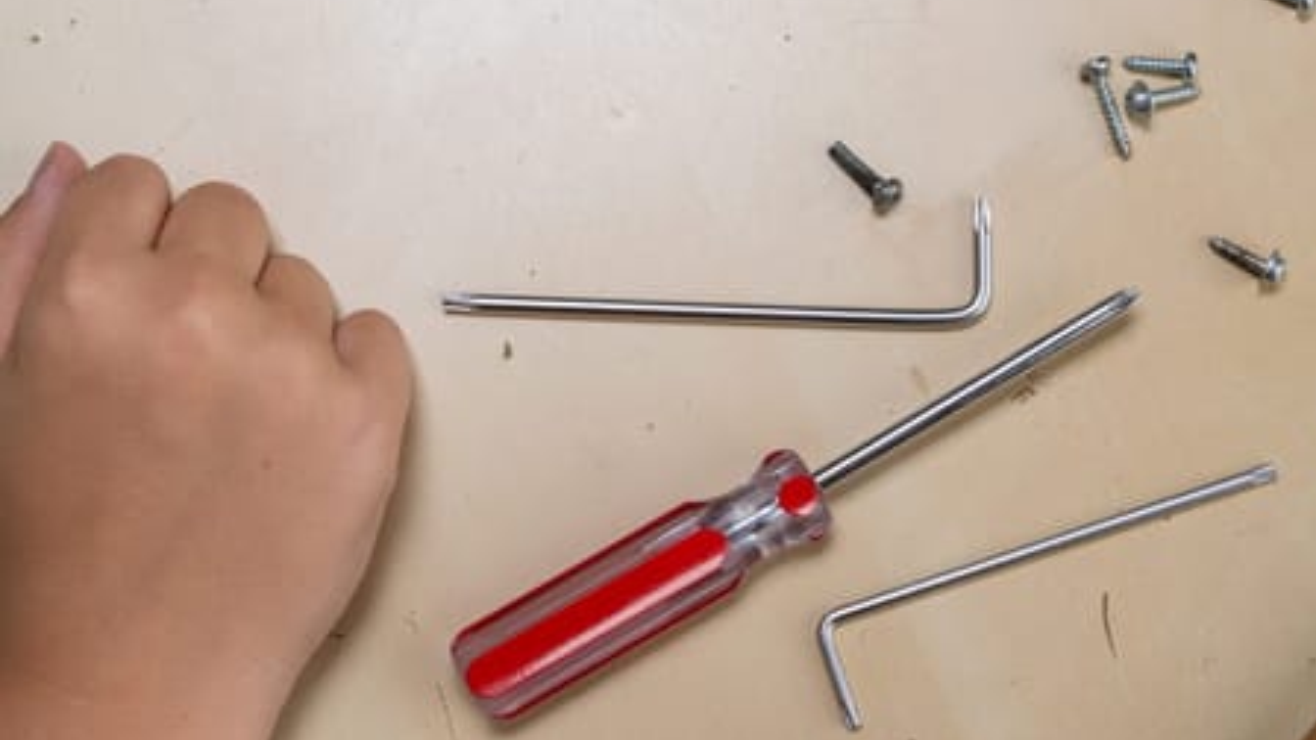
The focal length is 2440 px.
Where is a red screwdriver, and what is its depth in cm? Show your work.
Pixel: (697, 550)
Edges: (468, 685), (1138, 298)
Size in pixels = sqrt((1138 - 468)**2 + (685 - 298)**2) = 774 px
Real size ~ 15.6 cm
Distance from the camera = focal length * real size / size in pixels = 2440 * 15.6 / 774 = 49.2 cm
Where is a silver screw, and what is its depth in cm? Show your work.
Pixel: (1108, 104)
Edges: (1091, 60), (1126, 160)
Size in pixels = sqrt((1126 - 1091)**2 + (160 - 60)**2) = 106 px
Real size ~ 2.3 cm
Distance from the camera = focal length * real size / size in pixels = 2440 * 2.3 / 106 = 52.9 cm
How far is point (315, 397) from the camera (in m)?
0.49
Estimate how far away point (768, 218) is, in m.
0.53
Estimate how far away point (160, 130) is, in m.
0.51
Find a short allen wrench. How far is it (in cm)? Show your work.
Pixel: (759, 309)
Edges: (447, 309), (988, 292)
Size in pixels = sqrt((988 - 447)**2 + (309 - 292)**2) = 541 px
Real size ~ 11.5 cm
Distance from the camera = focal length * real size / size in pixels = 2440 * 11.5 / 541 = 51.9 cm
